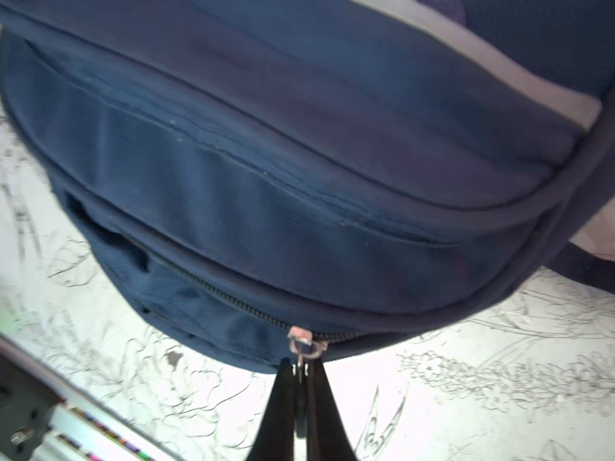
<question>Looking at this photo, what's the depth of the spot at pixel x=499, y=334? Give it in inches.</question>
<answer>around 7.9 inches</answer>
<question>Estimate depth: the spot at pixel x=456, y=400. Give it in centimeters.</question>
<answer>around 20.6 centimeters</answer>
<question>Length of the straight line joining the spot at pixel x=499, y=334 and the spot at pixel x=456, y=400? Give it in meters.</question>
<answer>around 0.058 meters</answer>
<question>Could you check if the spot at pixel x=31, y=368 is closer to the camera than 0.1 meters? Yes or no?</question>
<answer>no</answer>
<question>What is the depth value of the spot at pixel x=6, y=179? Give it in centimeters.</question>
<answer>around 23.3 centimeters</answer>
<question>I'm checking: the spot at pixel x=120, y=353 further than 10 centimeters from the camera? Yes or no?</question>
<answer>yes</answer>
